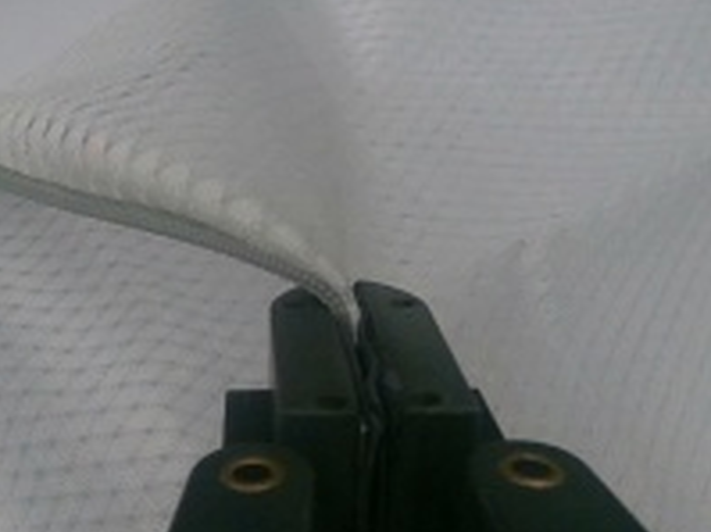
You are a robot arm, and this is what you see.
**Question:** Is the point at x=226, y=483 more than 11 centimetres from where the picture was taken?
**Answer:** no

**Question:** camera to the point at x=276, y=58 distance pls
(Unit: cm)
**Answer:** Looks like 23.7 centimetres.

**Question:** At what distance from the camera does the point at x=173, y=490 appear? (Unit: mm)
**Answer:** Maybe 161 millimetres.

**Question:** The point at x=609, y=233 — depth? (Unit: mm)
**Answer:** Estimated at 220 millimetres.

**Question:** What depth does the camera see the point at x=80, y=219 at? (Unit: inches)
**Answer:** 7.5 inches.

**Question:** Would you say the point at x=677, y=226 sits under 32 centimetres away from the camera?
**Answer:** yes

